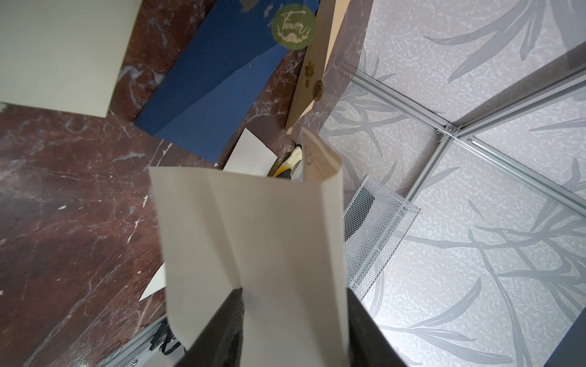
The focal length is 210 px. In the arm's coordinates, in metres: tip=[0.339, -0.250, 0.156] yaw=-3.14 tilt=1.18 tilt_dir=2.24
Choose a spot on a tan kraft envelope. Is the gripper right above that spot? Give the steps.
Tan kraft envelope: pixel (326, 13)
Spot straight below the gripper: (84, 135)
Error right in the image ≈ 0.254 m
Error up in the image ≈ -0.079 m, after correcting for the viewing angle (in raw pixels, the point is above the landing spot)
Image right, in the arm's axes = (cos(yaw), sin(yaw)) = (cos(-3.14), sin(-3.14)) = (-1.000, -0.002)
Image up, in the arm's axes = (-sin(yaw), cos(yaw)) = (0.002, -1.000)
Move = error right * image right + error up * image up = 0.254 * (-1.000, -0.002) + (-0.079) * (0.002, -1.000) = (-0.254, 0.078) m
Target = tip + move = (0.339, -0.250) + (-0.254, 0.078) = (0.085, -0.172) m
Distance to move = sqrt((-0.254)^2 + 0.078^2) = 0.266 m
Lined up (within 0.02 m)? 0.266 >= 0.02, so no
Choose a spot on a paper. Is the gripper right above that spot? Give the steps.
Paper: pixel (251, 159)
Spot straight below the gripper: (84, 135)
Error right in the image ≈ 0.087 m
Error up in the image ≈ -0.198 m
Image right, in the arm's axes = (cos(yaw), sin(yaw)) = (cos(-3.14), sin(-3.14)) = (-1.000, -0.002)
Image up, in the arm's axes = (-sin(yaw), cos(yaw)) = (0.002, -1.000)
Move = error right * image right + error up * image up = 0.087 * (-1.000, -0.002) + (-0.198) * (0.002, -1.000) = (-0.087, 0.198) m
Target = tip + move = (0.339, -0.250) + (-0.087, 0.198) = (0.252, -0.052) m
Distance to move = sqrt((-0.087)^2 + 0.198^2) = 0.216 m
Lined up (within 0.02 m)? 0.216 >= 0.02, so no
